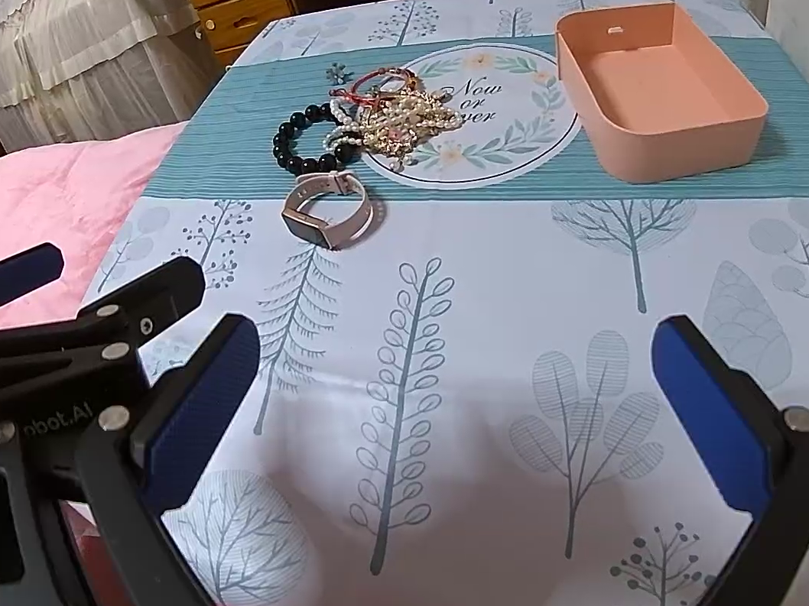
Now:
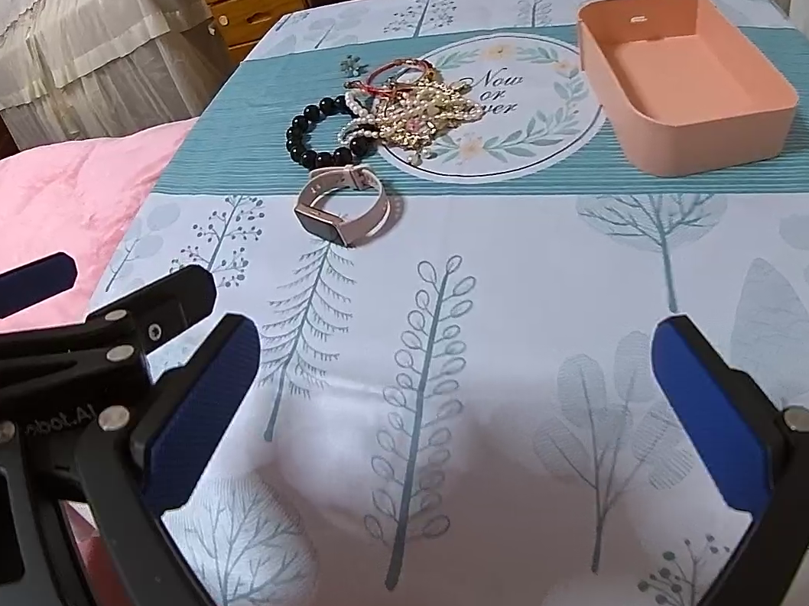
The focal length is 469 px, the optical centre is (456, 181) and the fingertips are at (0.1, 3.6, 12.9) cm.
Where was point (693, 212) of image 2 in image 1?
[663, 217]
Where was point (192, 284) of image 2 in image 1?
[182, 274]
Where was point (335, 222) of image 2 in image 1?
[320, 226]
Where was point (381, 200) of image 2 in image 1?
[365, 205]
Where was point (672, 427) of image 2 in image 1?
[642, 420]
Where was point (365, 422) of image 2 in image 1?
[350, 415]
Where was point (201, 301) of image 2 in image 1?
[191, 292]
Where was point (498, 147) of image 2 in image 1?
[477, 154]
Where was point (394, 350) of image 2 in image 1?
[377, 347]
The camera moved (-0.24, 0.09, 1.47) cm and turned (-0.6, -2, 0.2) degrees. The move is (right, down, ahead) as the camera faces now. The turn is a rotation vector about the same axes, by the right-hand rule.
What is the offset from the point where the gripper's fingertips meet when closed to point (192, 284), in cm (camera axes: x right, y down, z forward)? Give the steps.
Same point in image 1: (182, 274)
Lens distortion: too large to triangulate
Depth ~ 13.5 cm
Right of the camera ~ -8.8 cm
Down from the camera ~ 3.4 cm
Offset = (right, down, depth) - fingertips = (-8.8, 3.4, 13.5) - (0.1, 3.6, 12.9) = (-8.9, -0.2, 0.6) cm
If I closed now, would that point be between the fingertips? no
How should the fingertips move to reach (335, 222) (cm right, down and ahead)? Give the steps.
Same point in image 1: (320, 226)
Lens distortion: small
Corrected for the turn = (320, 226) rotated by (0.6, 2, -0.2) degrees = (338, 221)
Parallax in x = 338 - 335 = 3 px, too small to triangulate
Depth ~ 29.0 cm
Right of the camera = (x - centre x) * depth / focal length = (335 - 456) * 29.0 / 469 = -7.5 cm
Down from the camera = (y - centre y) * depth / focal length = (222 - 181) * 29.0 / 469 = 2.5 cm
Offset = (right, down, depth) - fingertips = (-7.5, 2.5, 29.0) - (0.1, 3.6, 12.9) = (-7.6, -1.1, 16.1) cm
If I closed now, would that point be between the fingertips? no
